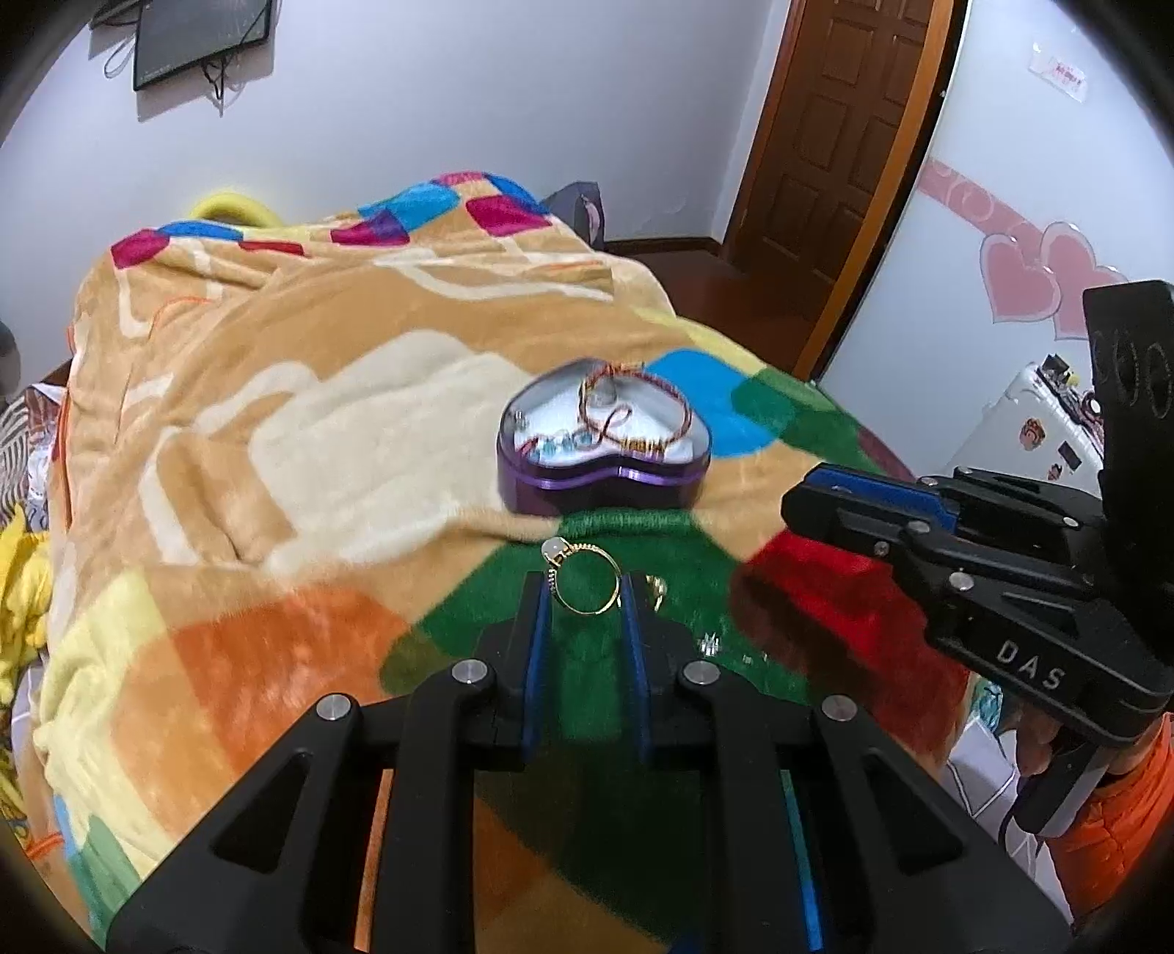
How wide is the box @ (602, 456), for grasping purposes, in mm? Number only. 102
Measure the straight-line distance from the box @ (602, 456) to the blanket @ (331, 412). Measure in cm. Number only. 16.7
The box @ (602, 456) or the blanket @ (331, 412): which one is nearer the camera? box
